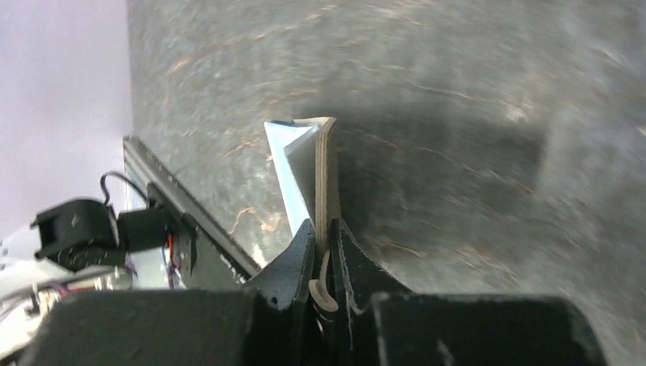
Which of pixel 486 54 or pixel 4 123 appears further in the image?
pixel 4 123

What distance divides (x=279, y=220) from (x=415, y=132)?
154 millimetres

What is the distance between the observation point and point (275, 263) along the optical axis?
3.78 inches

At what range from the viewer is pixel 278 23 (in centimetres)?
26.5

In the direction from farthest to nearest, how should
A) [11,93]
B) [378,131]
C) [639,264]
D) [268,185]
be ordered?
[11,93] → [268,185] → [378,131] → [639,264]

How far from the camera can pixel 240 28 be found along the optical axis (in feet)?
1.013

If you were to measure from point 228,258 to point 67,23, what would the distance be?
0.526m

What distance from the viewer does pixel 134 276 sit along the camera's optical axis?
2.358 ft

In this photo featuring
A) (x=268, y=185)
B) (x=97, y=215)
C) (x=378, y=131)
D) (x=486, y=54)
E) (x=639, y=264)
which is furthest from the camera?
(x=97, y=215)

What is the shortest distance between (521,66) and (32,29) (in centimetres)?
73.6

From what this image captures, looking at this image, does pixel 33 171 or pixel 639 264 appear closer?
pixel 639 264

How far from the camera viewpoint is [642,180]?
0.115 meters

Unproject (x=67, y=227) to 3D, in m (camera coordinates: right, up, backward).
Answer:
(-0.308, -0.053, -0.424)

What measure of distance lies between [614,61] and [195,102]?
38.9cm

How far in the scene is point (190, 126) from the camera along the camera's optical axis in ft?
1.413

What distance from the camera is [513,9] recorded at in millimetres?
139

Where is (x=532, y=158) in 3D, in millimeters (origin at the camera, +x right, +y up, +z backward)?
(85, 10, -141)

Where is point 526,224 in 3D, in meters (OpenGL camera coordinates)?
(0.086, -0.017, -0.146)

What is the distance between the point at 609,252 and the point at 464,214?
0.057 meters

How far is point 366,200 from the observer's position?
216 millimetres

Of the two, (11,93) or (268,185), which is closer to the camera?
(268,185)

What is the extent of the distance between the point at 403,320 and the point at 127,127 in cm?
81.3

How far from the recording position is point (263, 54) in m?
0.286
